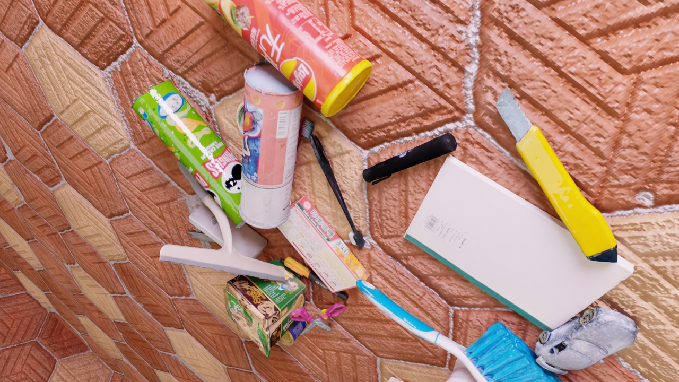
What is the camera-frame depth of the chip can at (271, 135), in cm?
60.6
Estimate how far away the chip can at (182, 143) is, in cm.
72.3
